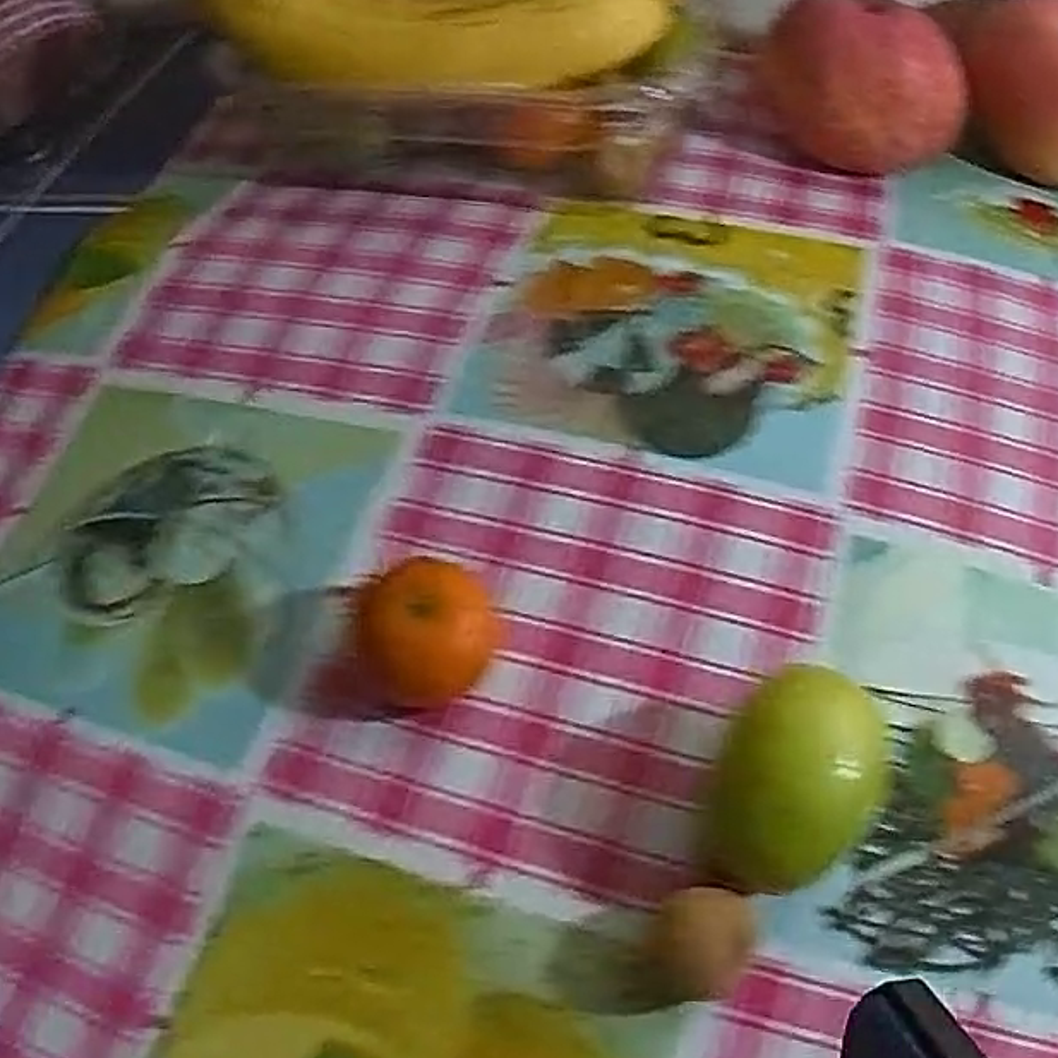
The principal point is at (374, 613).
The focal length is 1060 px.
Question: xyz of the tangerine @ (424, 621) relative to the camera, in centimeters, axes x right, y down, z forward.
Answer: (0.6, -1.2, 24.6)

